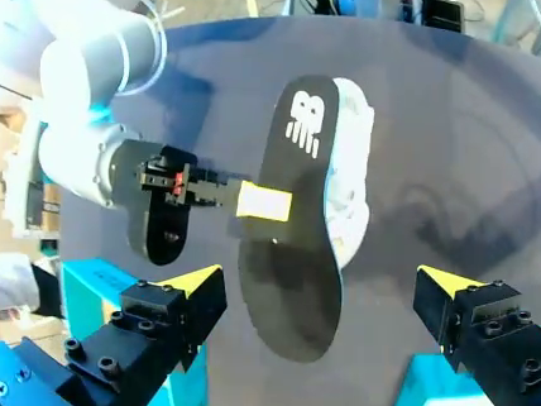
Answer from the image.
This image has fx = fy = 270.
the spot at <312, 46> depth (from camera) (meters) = 0.460
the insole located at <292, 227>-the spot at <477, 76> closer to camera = insole located at <292, 227>
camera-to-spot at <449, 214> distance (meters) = 0.374
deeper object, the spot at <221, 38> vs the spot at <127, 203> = spot at <221, 38>
